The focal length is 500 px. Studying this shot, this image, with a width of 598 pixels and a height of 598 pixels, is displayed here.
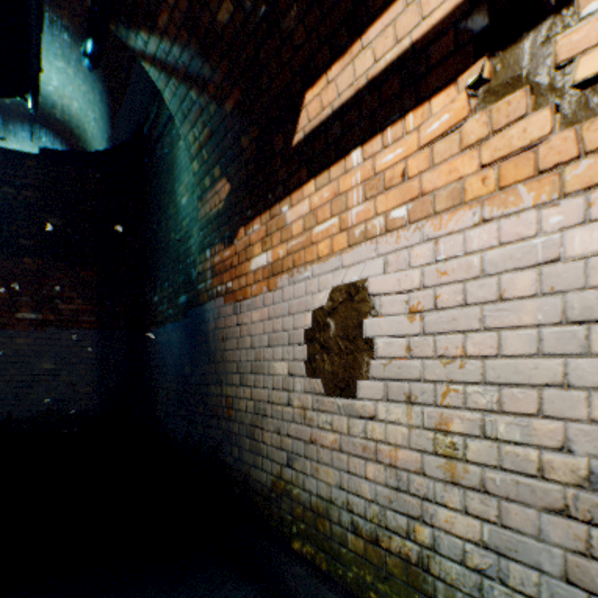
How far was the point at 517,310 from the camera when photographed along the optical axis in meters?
1.58

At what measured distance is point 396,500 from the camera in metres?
2.02

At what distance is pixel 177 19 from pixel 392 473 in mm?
3326

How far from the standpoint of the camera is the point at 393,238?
2193 mm

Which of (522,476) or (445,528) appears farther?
(445,528)

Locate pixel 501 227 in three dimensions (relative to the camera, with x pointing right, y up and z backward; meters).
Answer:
(0.68, 0.23, -1.67)

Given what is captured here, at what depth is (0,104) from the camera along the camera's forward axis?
16.7m

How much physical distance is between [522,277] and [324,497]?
1.58m

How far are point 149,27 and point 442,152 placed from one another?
299 cm

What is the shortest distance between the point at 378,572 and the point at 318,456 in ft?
2.31

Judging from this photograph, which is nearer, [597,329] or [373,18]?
[597,329]

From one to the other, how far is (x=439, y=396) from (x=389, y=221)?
810mm

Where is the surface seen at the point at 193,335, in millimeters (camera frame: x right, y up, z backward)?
(-1055, -396, -5117)

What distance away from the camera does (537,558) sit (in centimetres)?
140

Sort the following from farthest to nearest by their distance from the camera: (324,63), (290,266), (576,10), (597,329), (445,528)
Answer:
(290,266), (324,63), (445,528), (576,10), (597,329)

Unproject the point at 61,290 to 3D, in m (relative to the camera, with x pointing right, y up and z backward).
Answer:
(-3.69, 0.09, -8.12)

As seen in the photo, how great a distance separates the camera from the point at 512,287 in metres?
1.60

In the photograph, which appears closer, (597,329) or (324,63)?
(597,329)

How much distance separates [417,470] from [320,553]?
98 centimetres

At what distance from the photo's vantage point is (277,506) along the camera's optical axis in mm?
3045

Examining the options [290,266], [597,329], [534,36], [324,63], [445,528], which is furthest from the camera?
[290,266]

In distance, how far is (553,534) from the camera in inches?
53.9

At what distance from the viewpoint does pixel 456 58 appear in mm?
1891
